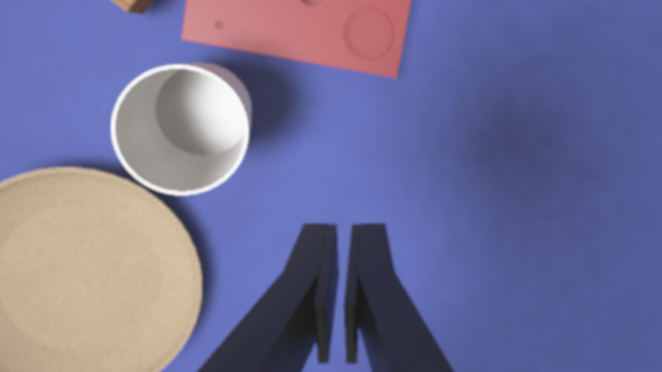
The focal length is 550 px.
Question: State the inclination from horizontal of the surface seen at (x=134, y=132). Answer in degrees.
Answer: About 89 deg

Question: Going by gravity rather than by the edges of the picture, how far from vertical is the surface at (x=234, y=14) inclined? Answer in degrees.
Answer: About 90 deg

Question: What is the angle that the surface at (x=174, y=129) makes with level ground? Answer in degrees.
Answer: About 1 deg

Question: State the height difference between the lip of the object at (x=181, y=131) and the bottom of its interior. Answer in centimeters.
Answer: About 7 cm

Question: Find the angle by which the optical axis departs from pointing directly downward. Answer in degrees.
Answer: About 16 deg

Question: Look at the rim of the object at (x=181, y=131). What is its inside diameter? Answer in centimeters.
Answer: About 6 cm

